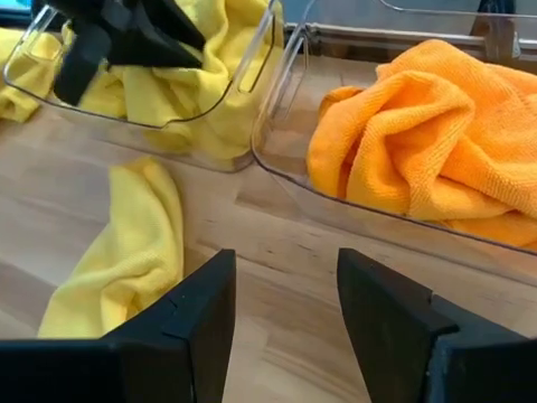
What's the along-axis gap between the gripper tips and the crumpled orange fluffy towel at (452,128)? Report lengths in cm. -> 13
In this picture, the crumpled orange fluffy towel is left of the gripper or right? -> right
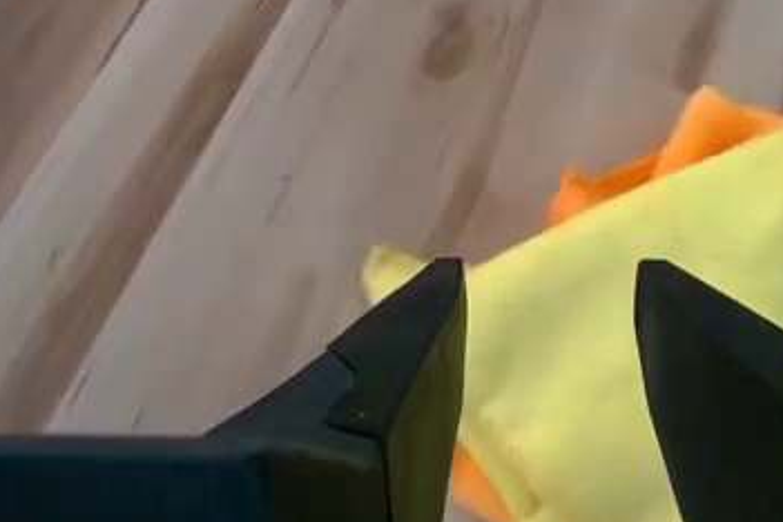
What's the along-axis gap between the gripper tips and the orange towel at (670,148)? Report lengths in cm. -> 19
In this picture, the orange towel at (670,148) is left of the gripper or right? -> right
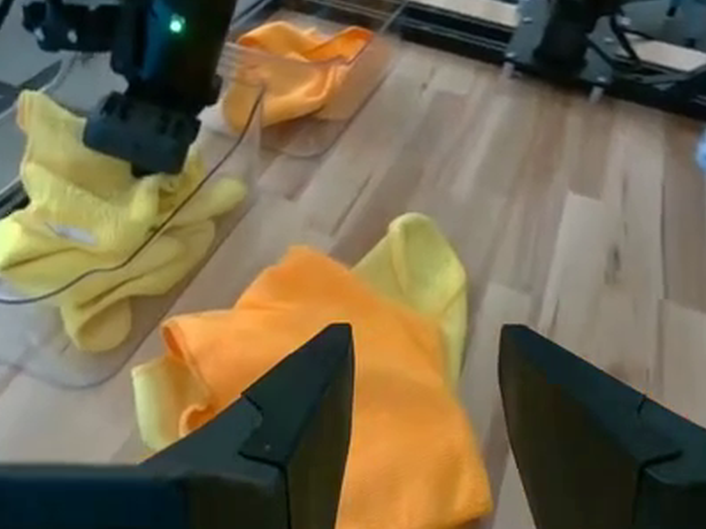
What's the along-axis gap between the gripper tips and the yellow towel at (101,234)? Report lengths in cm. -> 24
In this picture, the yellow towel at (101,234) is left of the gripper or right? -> left
